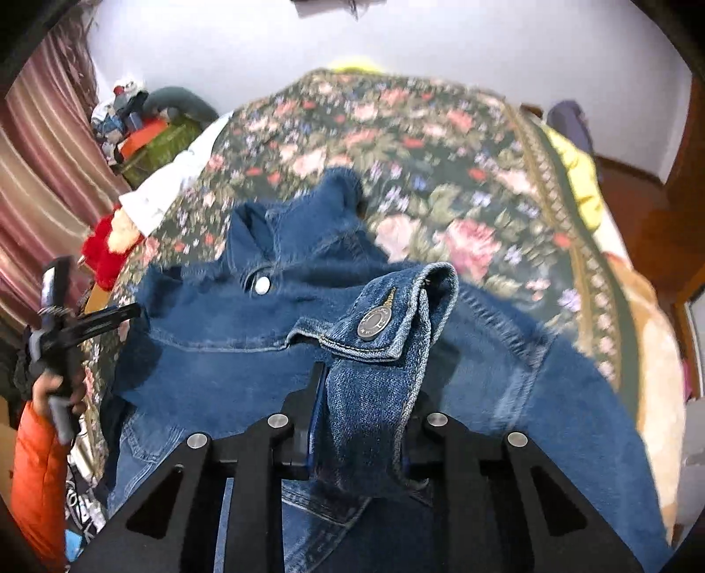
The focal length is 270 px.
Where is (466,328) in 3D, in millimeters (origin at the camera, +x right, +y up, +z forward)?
(76, -21, 172)

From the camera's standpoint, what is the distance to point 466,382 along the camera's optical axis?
0.515 feet

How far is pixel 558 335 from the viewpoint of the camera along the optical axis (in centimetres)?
14.4

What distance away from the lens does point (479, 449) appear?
6.4 cm

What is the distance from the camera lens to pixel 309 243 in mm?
244

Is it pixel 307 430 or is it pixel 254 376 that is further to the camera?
pixel 254 376

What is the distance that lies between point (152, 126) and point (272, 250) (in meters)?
1.506

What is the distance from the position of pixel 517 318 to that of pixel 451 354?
0.054 metres

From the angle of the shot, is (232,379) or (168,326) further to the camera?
(168,326)

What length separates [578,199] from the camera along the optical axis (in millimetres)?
241

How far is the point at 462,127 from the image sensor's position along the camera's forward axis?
12.95 inches

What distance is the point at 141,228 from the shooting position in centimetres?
47.7

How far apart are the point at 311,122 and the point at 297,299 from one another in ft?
1.440

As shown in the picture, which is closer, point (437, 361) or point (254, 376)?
point (437, 361)

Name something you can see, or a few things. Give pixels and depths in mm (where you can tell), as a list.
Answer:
- yellow cloth [582,176]
- dark floral cover [462,176]: 255 mm
- blue denim jacket [246,352]: 236 mm

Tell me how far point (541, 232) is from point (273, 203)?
1.009 ft

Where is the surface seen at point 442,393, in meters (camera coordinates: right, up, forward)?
(0.055, -0.061, 0.158)

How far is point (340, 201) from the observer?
0.760 feet
